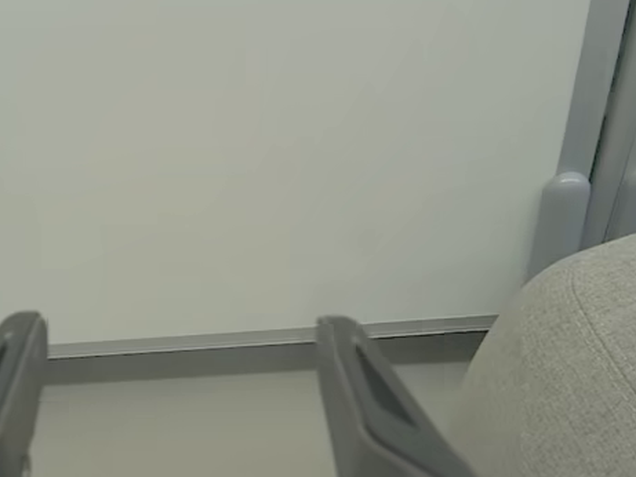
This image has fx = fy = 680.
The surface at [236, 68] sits 56 cm from the camera.
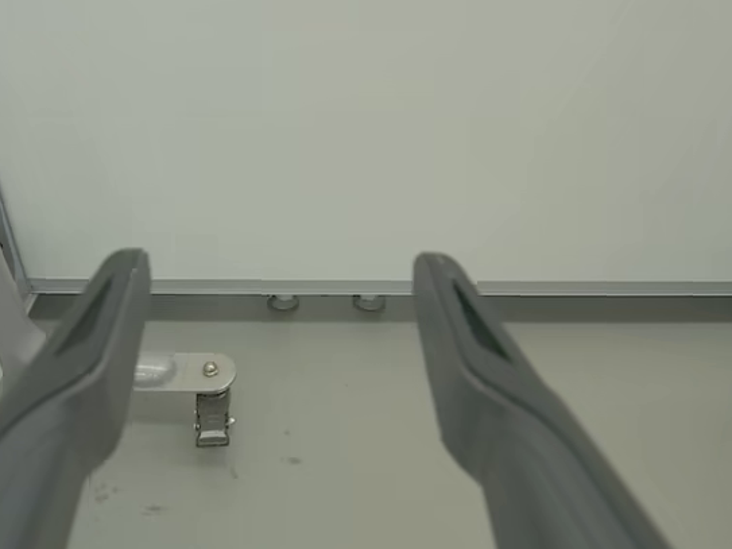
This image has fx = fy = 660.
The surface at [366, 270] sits 70 cm from the camera.
